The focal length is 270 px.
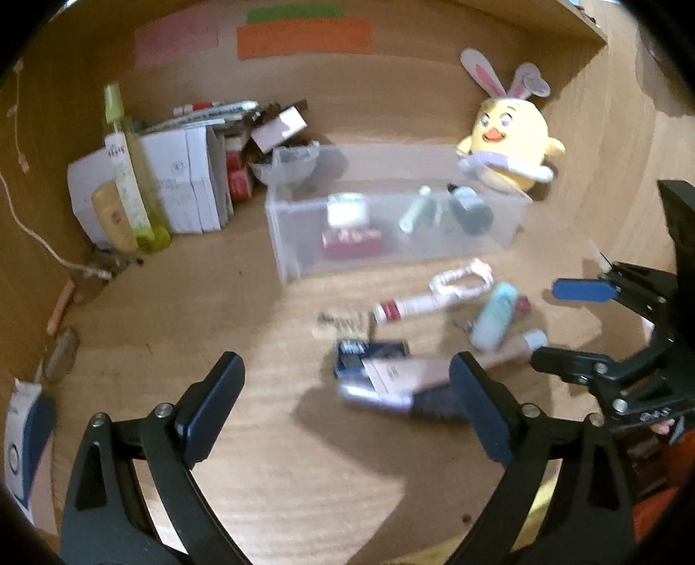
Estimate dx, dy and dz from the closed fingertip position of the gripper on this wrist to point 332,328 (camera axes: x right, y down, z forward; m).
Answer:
(-0.010, -0.001, 0.057)

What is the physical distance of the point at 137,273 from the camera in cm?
24.5

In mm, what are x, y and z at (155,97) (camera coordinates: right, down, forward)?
(-308, -295, 266)

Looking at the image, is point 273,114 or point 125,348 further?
point 273,114

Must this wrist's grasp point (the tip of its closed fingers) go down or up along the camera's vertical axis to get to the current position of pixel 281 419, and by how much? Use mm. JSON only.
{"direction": "down", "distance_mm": 52}

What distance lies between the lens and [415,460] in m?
0.128

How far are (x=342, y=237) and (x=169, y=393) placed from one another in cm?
18.5

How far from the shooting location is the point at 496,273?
248 mm

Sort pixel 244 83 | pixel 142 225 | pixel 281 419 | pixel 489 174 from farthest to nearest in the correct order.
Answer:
pixel 244 83 → pixel 489 174 → pixel 142 225 → pixel 281 419

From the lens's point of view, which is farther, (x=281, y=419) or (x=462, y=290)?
(x=462, y=290)

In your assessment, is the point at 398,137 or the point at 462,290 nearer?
the point at 462,290

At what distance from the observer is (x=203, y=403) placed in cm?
7.1

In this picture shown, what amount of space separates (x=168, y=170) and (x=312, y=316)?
0.774 feet

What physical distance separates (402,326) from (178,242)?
0.283 m

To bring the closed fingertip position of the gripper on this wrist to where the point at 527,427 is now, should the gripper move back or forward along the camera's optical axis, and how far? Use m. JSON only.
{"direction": "back", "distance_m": 0.075}

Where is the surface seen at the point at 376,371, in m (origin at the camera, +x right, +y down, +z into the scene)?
(0.017, 0.051, 0.145)

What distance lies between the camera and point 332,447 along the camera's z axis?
135 millimetres

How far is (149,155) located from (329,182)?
0.778 feet

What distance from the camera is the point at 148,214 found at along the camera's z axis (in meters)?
0.246

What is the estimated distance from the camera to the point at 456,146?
1.492 ft

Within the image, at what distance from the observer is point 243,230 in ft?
0.990

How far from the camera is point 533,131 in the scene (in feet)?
0.982

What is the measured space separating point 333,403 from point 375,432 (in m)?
0.033

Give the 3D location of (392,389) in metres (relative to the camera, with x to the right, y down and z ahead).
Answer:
(0.025, 0.058, 0.134)

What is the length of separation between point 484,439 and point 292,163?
0.333m

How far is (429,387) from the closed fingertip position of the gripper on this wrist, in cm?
5.2

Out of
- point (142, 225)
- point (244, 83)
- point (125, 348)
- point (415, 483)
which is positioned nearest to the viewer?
point (415, 483)
